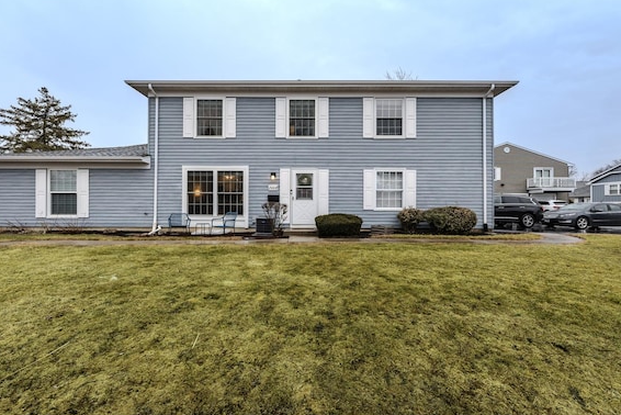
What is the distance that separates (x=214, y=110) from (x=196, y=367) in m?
9.91

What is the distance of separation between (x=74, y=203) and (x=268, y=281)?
33.3ft

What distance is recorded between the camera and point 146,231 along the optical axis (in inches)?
397

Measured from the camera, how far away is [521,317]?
3.32 meters

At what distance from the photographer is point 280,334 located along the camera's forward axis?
9.53ft

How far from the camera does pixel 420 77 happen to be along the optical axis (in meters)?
22.1

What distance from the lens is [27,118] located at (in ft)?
85.4

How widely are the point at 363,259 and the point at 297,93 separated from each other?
729cm

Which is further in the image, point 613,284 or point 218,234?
point 218,234

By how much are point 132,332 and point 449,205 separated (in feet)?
34.4

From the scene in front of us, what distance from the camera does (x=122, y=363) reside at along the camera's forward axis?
2385 mm

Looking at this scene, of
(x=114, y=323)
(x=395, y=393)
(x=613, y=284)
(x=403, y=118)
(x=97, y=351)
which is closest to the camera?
(x=395, y=393)

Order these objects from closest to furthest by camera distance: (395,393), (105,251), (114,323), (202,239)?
1. (395,393)
2. (114,323)
3. (105,251)
4. (202,239)

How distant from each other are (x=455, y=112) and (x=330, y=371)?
35.8 feet

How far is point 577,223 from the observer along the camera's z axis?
1300cm

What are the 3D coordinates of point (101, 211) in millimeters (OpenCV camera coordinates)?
(-7751, 134, 10318)

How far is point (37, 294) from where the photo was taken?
3.67 m

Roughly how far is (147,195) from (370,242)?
8250 millimetres

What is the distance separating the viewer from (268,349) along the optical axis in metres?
2.64

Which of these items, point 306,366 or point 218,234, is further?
point 218,234

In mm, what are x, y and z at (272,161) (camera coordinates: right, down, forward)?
(-1427, -1716, 10537)

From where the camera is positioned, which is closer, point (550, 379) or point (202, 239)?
point (550, 379)

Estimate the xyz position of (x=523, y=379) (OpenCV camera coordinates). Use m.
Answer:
(1.71, 1.37, 2.32)
